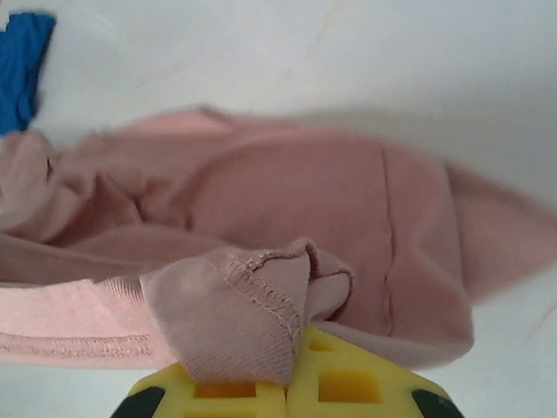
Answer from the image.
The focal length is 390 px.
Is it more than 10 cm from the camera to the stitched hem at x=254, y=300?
nope
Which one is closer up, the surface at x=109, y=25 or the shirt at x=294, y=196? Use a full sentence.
When the surface at x=109, y=25 and the shirt at x=294, y=196 are compared by distance to the camera, the closer is the shirt at x=294, y=196.
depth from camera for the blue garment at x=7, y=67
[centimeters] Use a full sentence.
The blue garment at x=7, y=67 sits 53.0 cm from the camera.
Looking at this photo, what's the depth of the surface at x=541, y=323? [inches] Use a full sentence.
The depth of the surface at x=541, y=323 is 8.6 in.
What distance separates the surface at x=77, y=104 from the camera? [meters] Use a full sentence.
The surface at x=77, y=104 appears at a camera distance of 0.484 m.
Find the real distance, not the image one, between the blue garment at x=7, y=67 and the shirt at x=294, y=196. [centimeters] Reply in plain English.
Straight-line distance, the blue garment at x=7, y=67 to the shirt at x=294, y=196: 48.7 cm.
